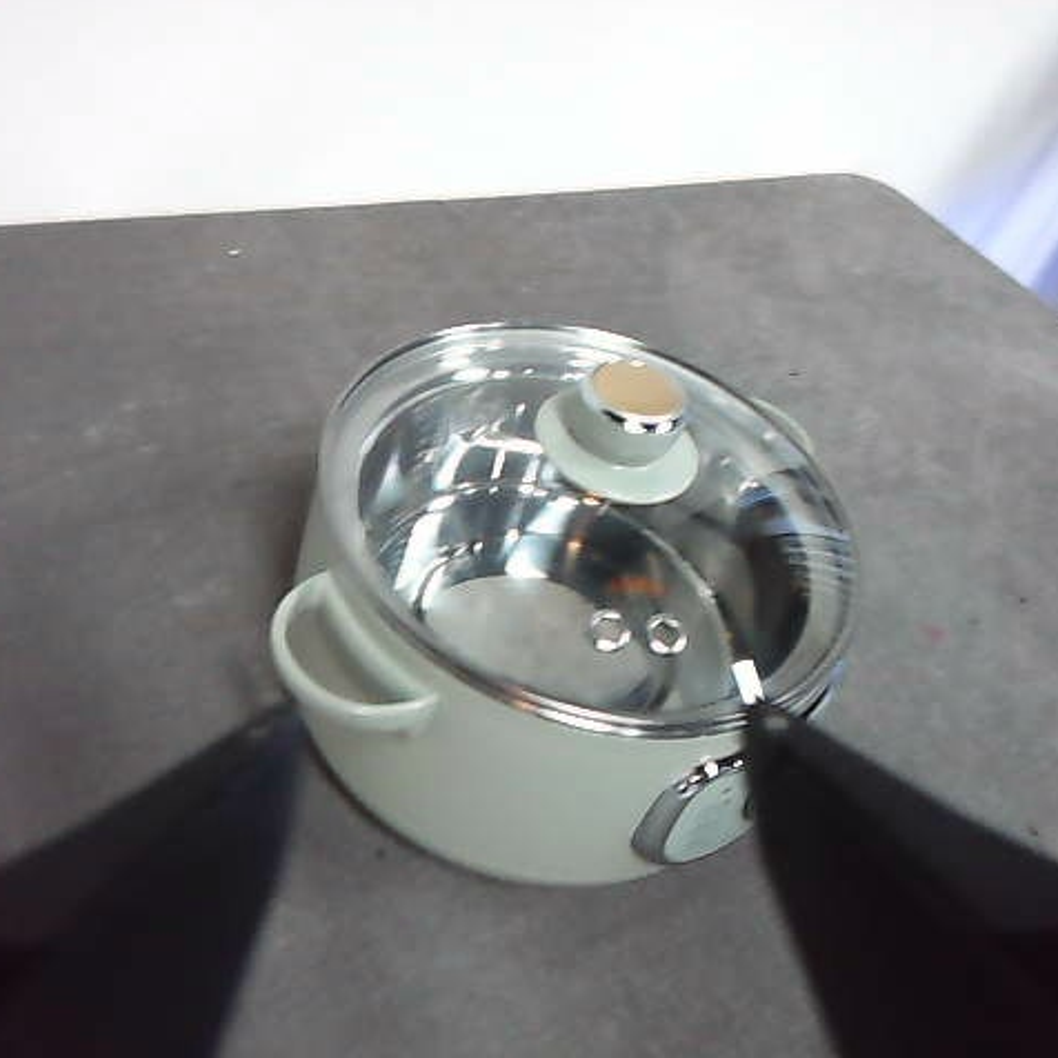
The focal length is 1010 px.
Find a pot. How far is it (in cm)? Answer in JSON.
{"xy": [463, 770], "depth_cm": 37.8}
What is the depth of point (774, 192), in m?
1.043
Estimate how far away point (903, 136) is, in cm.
115.3
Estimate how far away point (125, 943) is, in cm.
8.5
